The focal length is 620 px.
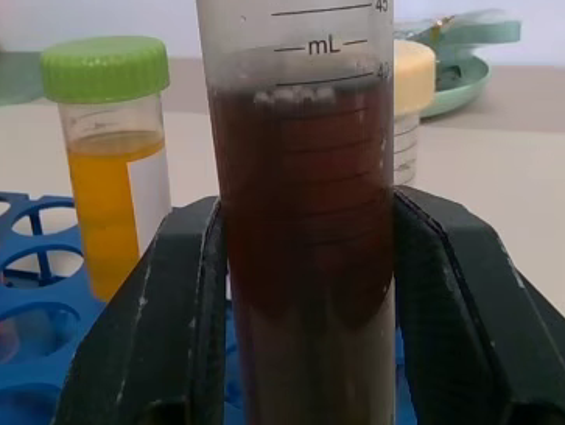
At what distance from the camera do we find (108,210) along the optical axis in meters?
0.177

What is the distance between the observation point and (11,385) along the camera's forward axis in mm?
159

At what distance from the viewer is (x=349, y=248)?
88mm

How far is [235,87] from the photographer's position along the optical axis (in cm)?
8.3

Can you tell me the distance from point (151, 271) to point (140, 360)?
15mm

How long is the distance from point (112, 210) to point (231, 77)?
104 millimetres

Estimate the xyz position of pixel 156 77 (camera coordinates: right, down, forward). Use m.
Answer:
(-0.035, -0.037, 0.165)

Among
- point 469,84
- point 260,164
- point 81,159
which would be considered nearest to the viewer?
point 260,164

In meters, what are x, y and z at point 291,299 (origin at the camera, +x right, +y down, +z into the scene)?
(0.001, 0.012, 0.090)

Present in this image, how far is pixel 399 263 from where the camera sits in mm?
94

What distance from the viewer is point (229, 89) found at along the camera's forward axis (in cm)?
8.4

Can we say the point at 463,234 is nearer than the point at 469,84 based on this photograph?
Yes

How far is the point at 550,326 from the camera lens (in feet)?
0.219

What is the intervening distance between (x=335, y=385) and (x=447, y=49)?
0.414 meters

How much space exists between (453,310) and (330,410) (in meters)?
0.037

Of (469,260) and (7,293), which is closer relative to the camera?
(469,260)

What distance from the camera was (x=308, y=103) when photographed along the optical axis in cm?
8.0

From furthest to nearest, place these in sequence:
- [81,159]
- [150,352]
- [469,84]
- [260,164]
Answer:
[469,84] → [81,159] → [260,164] → [150,352]

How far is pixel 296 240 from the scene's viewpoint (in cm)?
8.7

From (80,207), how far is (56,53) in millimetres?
46

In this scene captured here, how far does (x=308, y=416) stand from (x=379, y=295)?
23 mm

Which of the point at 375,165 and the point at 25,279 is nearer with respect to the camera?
the point at 375,165

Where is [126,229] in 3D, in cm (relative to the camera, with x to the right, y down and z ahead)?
(-4.6, 0.5, 17.9)
